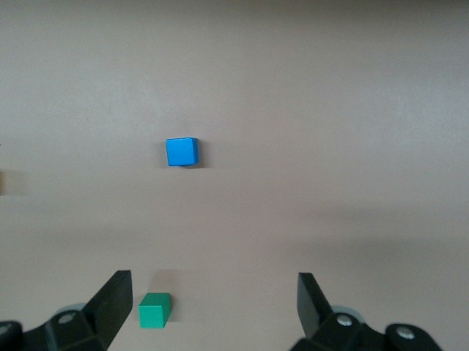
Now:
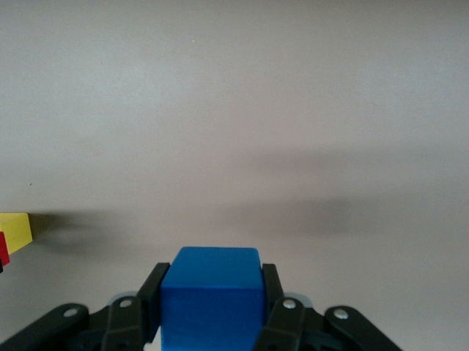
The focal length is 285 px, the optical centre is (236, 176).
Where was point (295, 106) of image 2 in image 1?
[199, 96]
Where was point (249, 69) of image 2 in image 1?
[165, 68]
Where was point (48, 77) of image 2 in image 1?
[21, 67]
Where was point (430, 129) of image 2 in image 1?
[301, 118]
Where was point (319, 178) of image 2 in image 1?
[217, 152]
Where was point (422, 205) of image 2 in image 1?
[298, 179]
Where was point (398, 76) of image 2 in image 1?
[274, 78]
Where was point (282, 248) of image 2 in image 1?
[189, 208]
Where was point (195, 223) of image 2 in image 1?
[122, 183]
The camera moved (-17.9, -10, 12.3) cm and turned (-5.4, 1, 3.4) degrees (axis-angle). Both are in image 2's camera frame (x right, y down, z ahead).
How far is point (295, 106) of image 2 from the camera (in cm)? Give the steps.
Match in image 1: (199, 96)
Lens distortion: small
With the camera's turn undone = (199, 96) rotated by (5.4, -1, -3.4) degrees = (187, 69)
Shift in x = 187 − 295 = -108 px
Pixels from centre = 187 − 236 = -49 px
Depth = (focal length × move right − pixels from centre × move ahead) ÷ shift = (285 × (-17.9) − (-49) × 12.3) ÷ (-108) = (-5101.5 − (-602.7)) ÷ (-108) = -4498.8 ÷ (-108) = 41.7 cm
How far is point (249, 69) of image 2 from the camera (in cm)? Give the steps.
Match in image 1: (165, 68)
Lens distortion: small
With the camera's turn undone = (165, 68) rotated by (5.4, -1, -3.4) degrees = (149, 40)
Shift in x = 149 − 249 = -100 px
Pixels from centre = 149 − 236 = -87 px
Depth = (focal length × move right − pixels from centre × move ahead) ÷ shift = (285 × (-17.9) − (-87) × 12.3) ÷ (-100) = (-5101.5 − (-1070.1)) ÷ (-100) = -4031.4 ÷ (-100) = 40.3 cm
